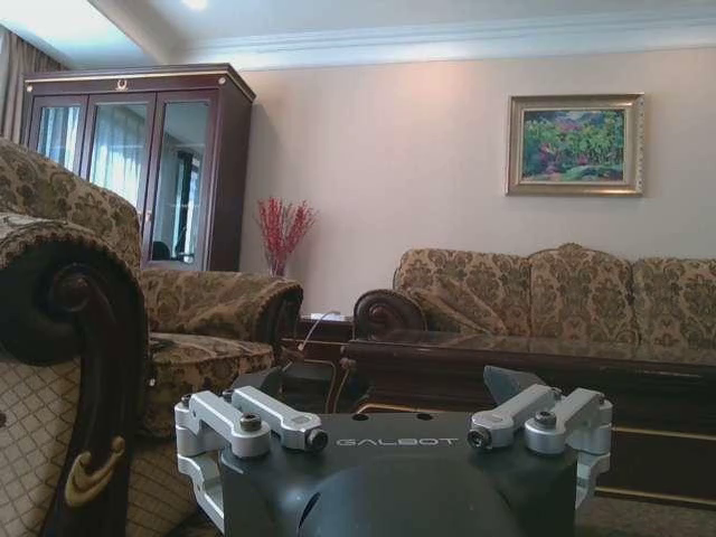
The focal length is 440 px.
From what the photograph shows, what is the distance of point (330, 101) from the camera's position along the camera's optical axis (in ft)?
10.003

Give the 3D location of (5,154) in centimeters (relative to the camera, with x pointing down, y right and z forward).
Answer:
(-32.4, -96.3, 118.5)

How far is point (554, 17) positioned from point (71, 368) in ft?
10.574

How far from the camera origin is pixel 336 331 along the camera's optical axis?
2.038 metres

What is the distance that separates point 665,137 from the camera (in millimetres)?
2624

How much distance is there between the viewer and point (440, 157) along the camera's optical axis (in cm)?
286.7

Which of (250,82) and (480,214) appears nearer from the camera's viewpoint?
(480,214)

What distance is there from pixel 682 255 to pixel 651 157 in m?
0.616

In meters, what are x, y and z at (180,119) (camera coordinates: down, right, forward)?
(-0.997, -1.149, 2.811)

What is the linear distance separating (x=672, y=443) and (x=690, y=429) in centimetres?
3.3

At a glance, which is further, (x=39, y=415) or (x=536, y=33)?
(x=536, y=33)

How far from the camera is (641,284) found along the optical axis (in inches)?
90.64

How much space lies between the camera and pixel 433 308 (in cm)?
199.5

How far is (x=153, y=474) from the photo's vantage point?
88.3cm

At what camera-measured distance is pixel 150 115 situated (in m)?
2.806

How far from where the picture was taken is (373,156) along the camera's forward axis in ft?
9.685

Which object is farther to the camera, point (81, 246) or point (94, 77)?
point (94, 77)

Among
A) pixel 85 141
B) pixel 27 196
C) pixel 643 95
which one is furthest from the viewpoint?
pixel 85 141

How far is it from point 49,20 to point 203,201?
156.9cm

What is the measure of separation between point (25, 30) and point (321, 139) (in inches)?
83.84

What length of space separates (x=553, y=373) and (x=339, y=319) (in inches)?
56.60

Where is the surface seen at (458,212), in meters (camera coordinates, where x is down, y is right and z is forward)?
(-0.398, 0.628, 2.811)

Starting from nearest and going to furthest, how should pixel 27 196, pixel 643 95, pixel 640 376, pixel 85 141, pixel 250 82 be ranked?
1. pixel 640 376
2. pixel 27 196
3. pixel 643 95
4. pixel 85 141
5. pixel 250 82
